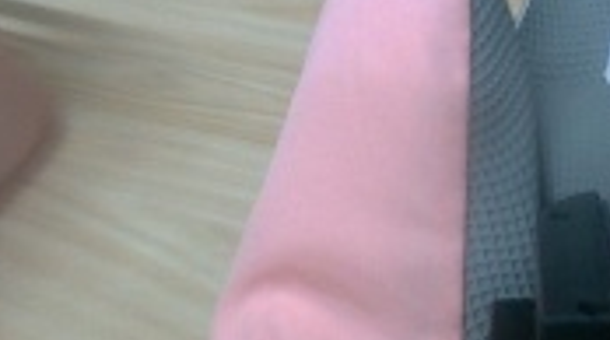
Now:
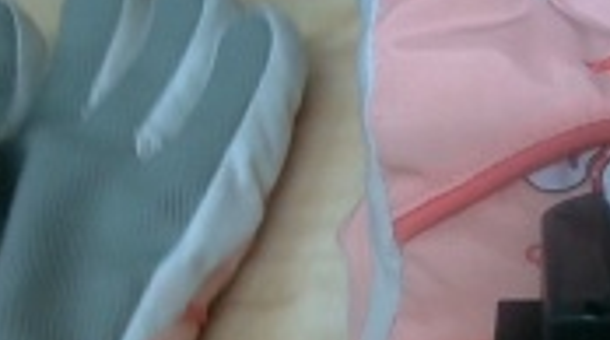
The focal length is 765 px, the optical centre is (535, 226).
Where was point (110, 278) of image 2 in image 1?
out of view
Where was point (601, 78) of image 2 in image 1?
out of view
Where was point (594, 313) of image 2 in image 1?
on the gripper
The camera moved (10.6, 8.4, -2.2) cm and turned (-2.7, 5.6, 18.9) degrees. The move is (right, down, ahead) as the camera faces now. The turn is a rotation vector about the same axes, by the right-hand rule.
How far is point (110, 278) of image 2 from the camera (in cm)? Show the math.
In image 1: out of view, so can't triangulate
Depth ≈ 17.4 cm
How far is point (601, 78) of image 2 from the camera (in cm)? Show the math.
In image 1: out of view, so can't triangulate
Depth ≈ 11.3 cm
